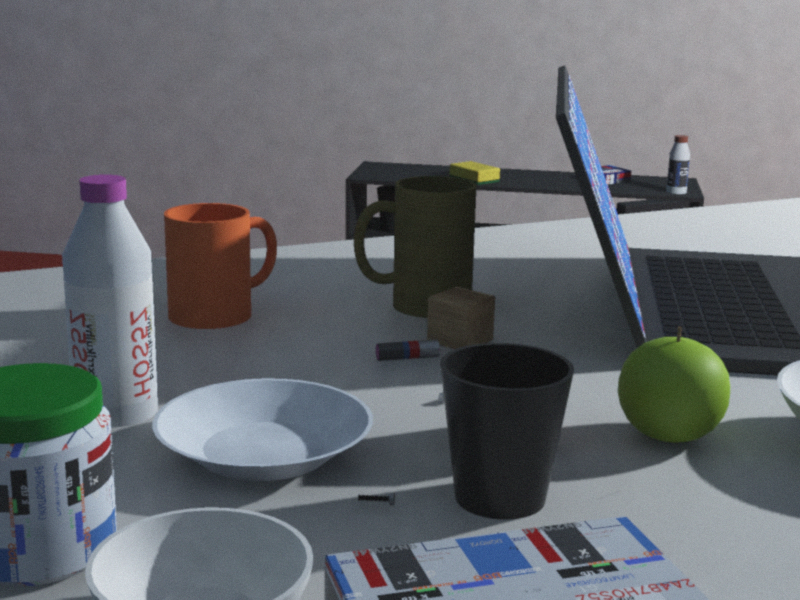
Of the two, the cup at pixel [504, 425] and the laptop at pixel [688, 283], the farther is the laptop.
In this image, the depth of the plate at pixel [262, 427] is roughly 31.8 inches.
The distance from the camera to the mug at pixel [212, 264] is 39.2 inches.
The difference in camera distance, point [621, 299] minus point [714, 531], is 9.5 inches.
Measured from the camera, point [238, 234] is 39.5 inches away.
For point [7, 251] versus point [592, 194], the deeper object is point [7, 251].
